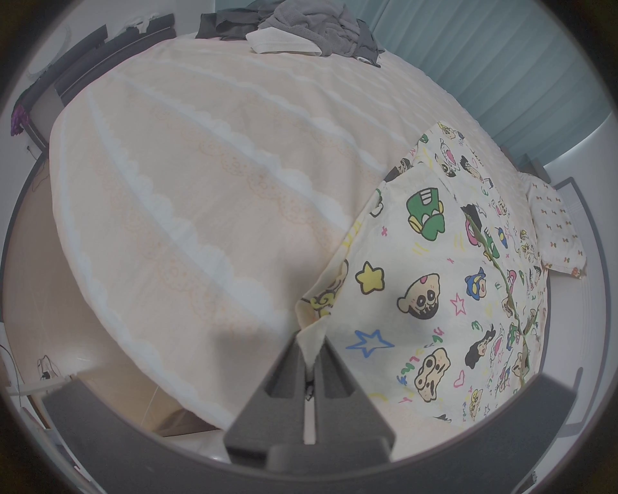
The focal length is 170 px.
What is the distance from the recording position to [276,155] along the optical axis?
4.65 inches

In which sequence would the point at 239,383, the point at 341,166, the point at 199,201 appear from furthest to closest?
the point at 341,166 → the point at 199,201 → the point at 239,383

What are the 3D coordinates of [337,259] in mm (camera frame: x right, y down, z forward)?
(18, 7, 102)

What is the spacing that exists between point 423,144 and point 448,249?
0.466ft

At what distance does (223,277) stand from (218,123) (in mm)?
133

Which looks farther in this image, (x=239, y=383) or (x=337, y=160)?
(x=337, y=160)

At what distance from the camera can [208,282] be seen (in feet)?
0.277

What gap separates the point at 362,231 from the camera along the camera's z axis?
0.356 ft

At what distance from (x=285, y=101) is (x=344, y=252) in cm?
17.2

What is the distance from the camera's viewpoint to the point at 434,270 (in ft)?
0.374

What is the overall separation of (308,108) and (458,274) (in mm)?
223

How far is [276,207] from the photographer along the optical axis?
10.5 cm

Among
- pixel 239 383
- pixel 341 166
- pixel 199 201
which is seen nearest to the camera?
pixel 239 383

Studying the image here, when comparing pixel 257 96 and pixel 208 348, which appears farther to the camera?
pixel 257 96

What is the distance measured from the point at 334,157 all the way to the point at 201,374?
0.592 ft

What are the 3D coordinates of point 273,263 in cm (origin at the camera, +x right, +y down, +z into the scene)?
(-2.0, 0.9, 9.6)

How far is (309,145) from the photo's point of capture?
0.129 m

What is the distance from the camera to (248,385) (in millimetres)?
75

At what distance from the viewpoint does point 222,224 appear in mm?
95

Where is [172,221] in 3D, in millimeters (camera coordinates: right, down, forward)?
(-86, -16, 87)

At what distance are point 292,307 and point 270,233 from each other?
4.5cm

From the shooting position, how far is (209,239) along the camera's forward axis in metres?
0.090

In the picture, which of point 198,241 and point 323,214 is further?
point 323,214
